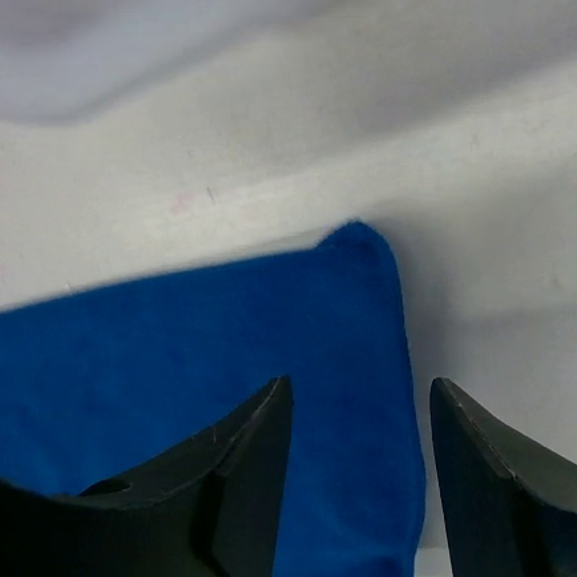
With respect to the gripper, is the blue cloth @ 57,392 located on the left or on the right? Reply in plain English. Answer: Relative to my fingers, the blue cloth @ 57,392 is on my left.
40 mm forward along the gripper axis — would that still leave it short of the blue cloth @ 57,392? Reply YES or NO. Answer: YES
